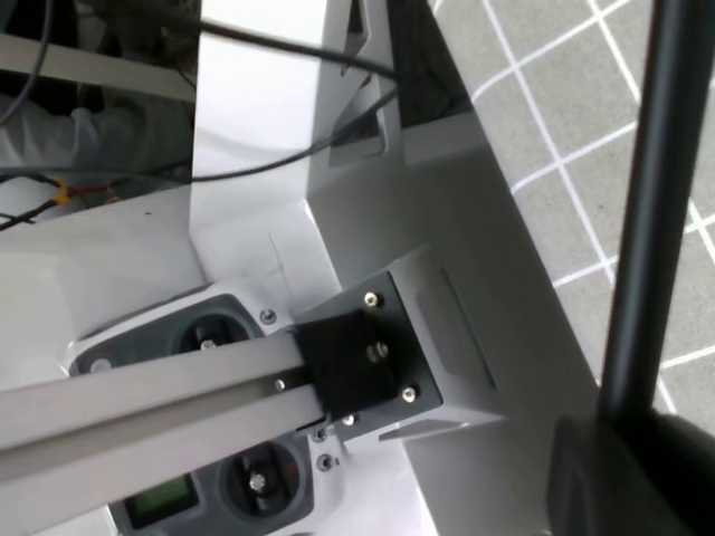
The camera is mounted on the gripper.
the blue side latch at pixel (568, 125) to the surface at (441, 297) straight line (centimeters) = Not found
